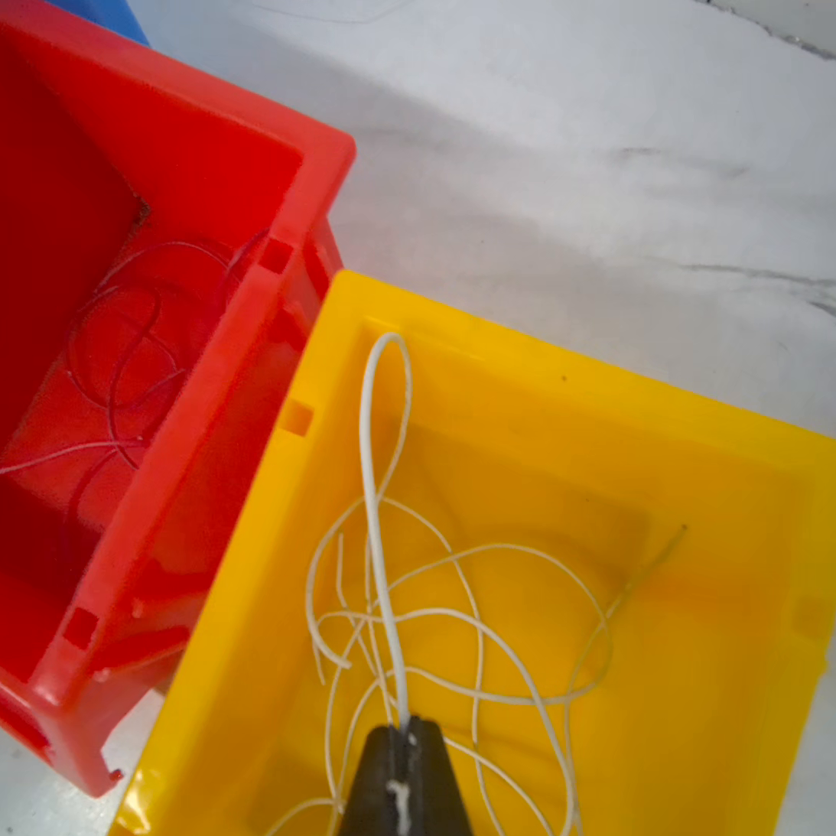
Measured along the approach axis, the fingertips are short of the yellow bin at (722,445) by 4 cm.
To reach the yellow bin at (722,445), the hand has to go right.
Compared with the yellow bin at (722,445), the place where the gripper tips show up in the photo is lower.
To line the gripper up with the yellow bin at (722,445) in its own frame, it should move 7 cm to the right and 4 cm up.
